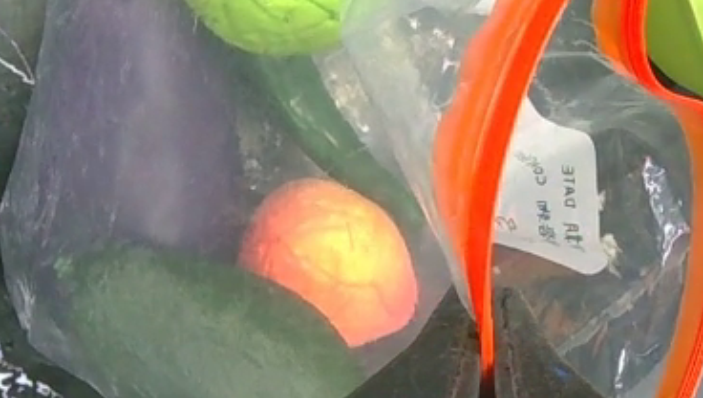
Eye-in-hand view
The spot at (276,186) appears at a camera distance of 0.314 metres.
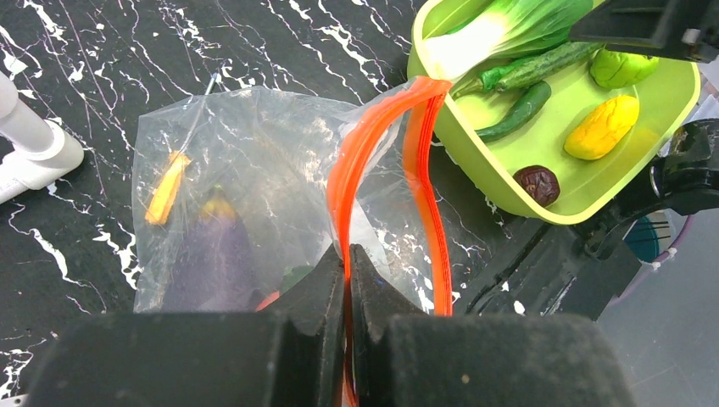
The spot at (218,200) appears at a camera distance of 0.353 metres.
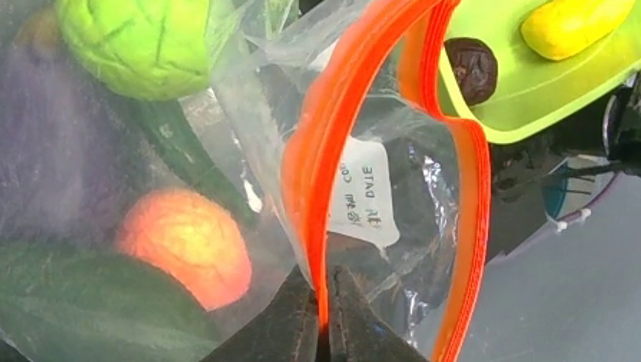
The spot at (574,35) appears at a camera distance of 0.495 metres.
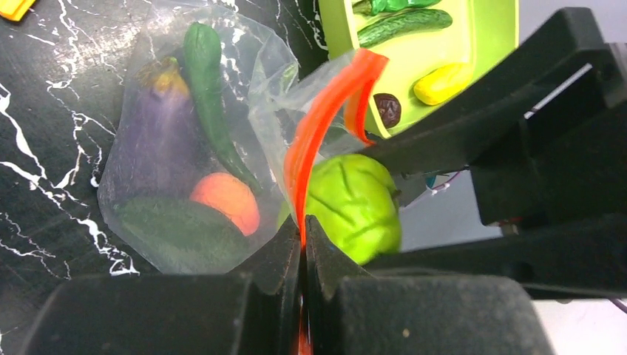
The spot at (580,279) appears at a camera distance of 0.100 metres.
